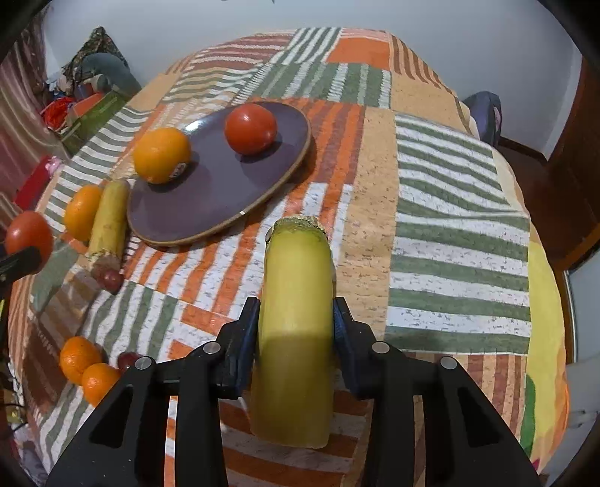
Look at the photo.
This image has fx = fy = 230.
the yellow cylindrical fruit located at <296, 299> camera depth = 0.097 m
camera proximity the spot at <324, 240> vs the spot at <284, 97> = the spot at <324, 240>
lens-to-spot at <194, 98> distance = 0.311 m
excess range of the spot at <179, 145> relative to the spot at <180, 283> = 0.047 m
